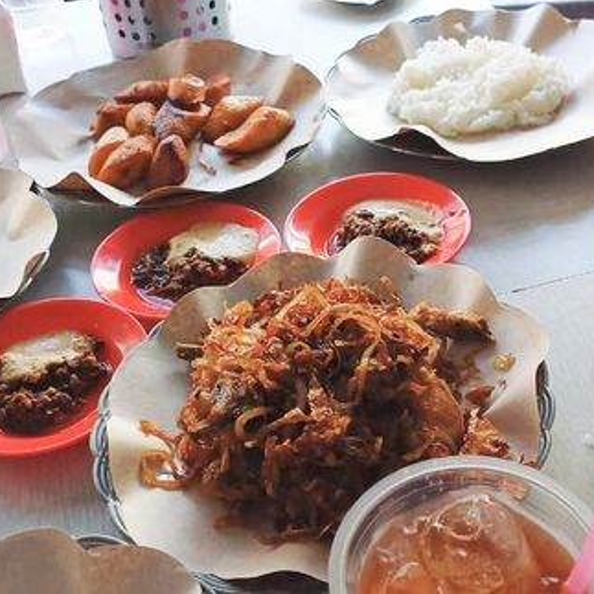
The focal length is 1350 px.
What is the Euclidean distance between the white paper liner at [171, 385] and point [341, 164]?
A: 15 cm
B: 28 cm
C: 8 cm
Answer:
B
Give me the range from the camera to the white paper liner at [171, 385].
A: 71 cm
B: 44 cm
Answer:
A
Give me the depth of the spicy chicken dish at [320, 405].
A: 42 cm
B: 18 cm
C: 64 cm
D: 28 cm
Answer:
C
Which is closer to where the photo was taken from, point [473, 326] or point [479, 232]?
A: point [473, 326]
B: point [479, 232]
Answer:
A
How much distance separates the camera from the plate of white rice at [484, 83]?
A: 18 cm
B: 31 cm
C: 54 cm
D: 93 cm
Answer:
D
